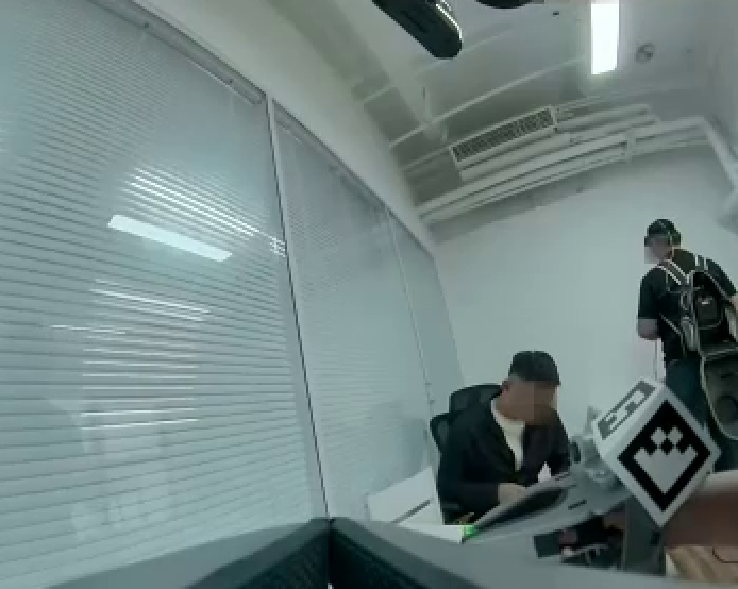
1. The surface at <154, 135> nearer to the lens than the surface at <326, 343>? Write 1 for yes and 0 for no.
1
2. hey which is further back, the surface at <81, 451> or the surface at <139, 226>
the surface at <139, 226>
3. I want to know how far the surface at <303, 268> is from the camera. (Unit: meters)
1.052 meters
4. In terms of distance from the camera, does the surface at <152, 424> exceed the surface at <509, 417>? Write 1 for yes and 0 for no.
0
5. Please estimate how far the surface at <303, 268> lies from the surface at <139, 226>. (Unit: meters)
0.554 meters
